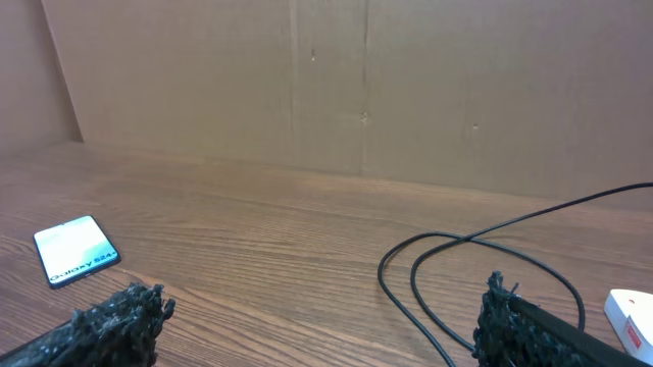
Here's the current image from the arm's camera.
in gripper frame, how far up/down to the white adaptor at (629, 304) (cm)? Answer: down 15.9
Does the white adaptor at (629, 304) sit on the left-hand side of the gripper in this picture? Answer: Nope
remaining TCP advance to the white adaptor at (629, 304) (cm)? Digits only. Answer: 16.2
